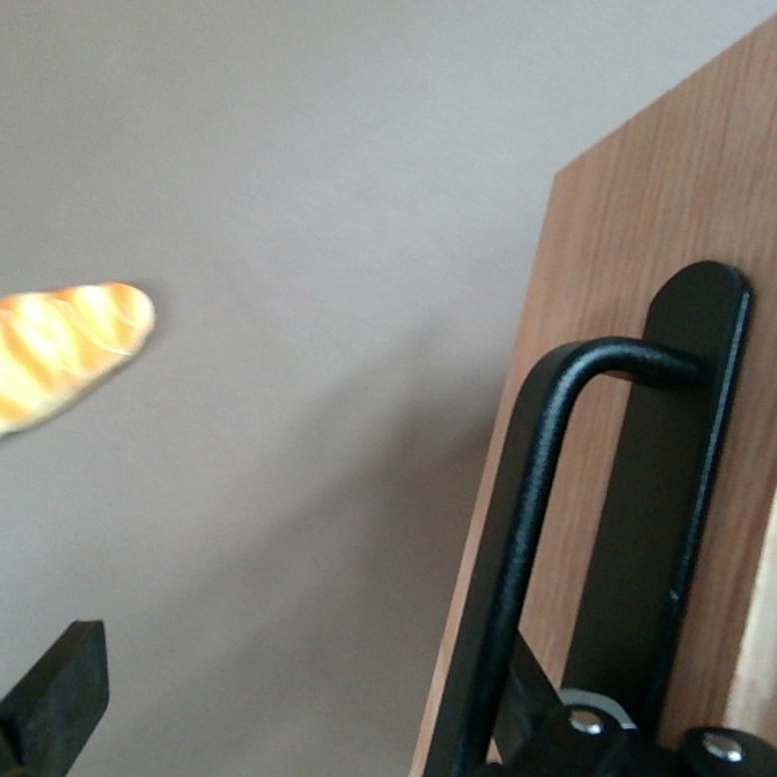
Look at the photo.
Relative to the gripper, the handle bar at (525, 534) is on the right.
In the wrist camera image, pointing straight at the handle bar at (525, 534) requires the gripper to move up.
